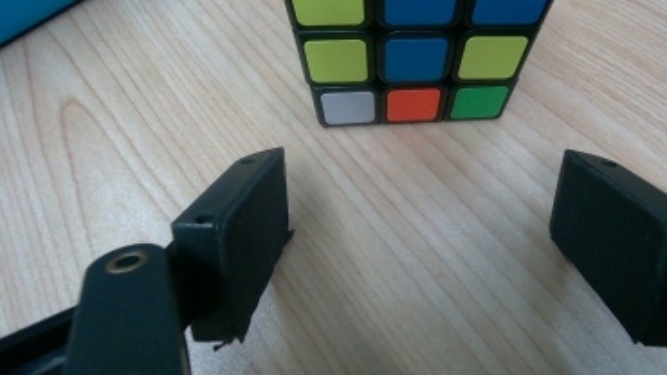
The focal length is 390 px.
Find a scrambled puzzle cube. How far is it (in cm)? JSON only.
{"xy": [417, 15], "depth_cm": 8.2}
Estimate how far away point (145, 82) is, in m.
0.128
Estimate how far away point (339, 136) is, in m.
0.118
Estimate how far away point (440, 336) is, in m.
0.092
